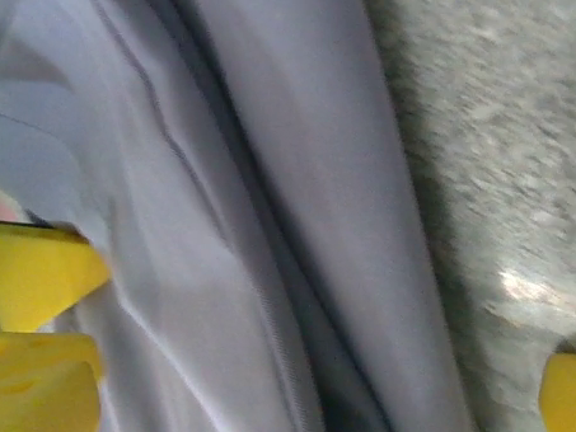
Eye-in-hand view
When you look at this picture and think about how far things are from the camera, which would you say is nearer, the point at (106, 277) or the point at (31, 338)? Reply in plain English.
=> The point at (31, 338) is closest.
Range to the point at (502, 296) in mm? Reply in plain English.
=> 94 millimeters.
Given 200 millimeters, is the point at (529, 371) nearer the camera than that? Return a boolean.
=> True
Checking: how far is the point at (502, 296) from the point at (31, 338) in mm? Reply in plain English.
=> The distance is about 121 millimeters.
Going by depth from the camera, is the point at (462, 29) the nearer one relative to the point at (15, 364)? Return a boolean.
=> True
